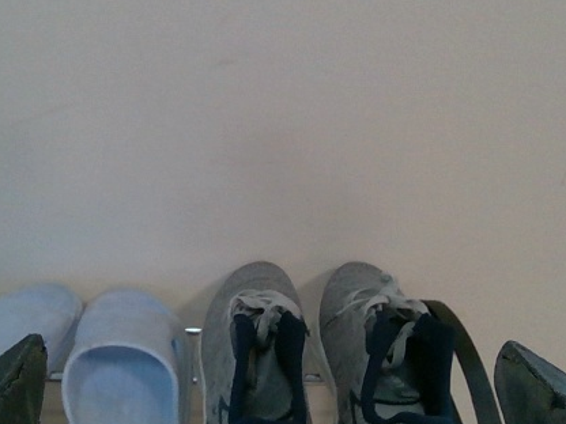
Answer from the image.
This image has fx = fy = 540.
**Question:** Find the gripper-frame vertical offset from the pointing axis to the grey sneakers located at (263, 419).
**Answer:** Down by 189 mm.

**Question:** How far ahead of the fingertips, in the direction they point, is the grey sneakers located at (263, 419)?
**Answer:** ~149 mm.

